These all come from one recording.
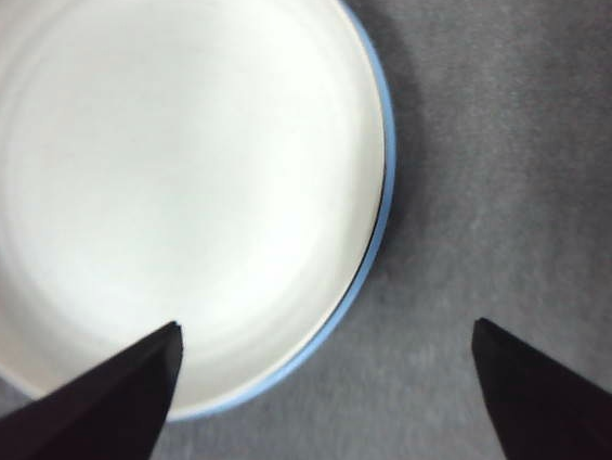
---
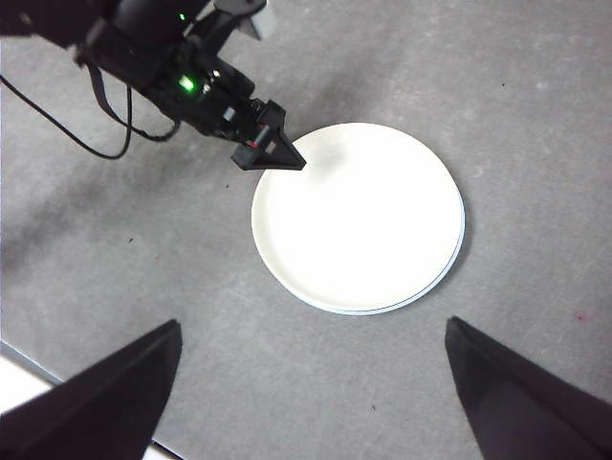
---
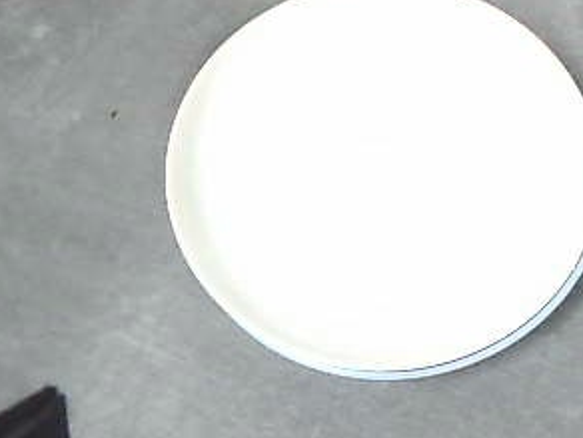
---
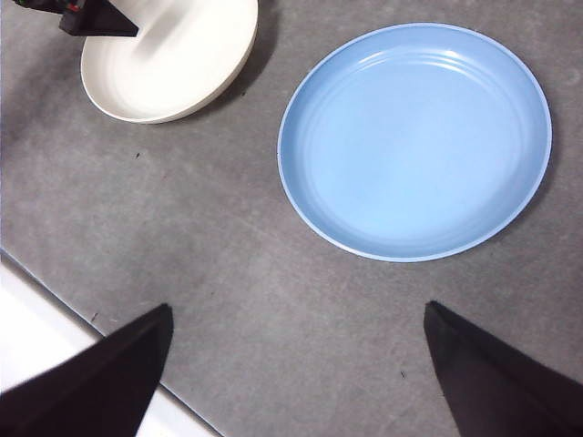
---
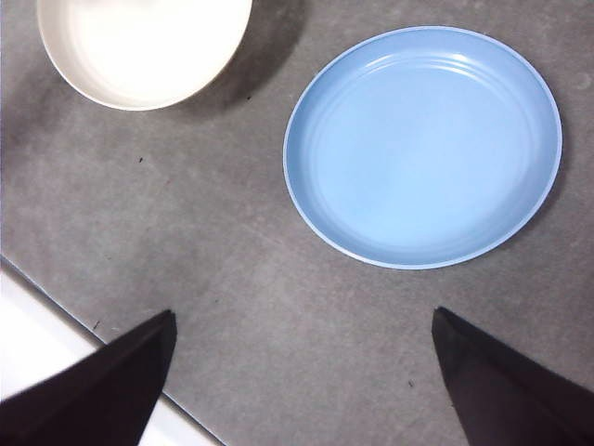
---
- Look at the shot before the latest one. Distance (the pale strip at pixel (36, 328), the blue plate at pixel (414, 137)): 37 cm
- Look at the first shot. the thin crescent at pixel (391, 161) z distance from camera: 18 cm
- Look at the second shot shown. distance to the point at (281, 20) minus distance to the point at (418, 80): 9 cm
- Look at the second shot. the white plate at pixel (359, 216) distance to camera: 45 cm
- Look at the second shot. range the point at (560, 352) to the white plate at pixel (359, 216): 21 cm
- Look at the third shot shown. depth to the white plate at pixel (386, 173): 45 cm
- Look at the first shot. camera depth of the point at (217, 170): 22 cm
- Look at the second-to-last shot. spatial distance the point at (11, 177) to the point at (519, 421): 52 cm
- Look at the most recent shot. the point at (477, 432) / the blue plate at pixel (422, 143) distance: 26 cm
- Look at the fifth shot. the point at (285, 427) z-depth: 30 cm
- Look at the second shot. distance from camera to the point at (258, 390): 39 cm
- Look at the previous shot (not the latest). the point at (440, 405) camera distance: 27 cm
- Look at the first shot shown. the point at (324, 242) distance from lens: 20 cm
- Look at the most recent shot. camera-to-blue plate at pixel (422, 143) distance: 33 cm
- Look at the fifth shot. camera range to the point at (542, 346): 27 cm
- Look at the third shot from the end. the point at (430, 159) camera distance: 45 cm
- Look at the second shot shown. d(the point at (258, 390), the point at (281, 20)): 49 cm
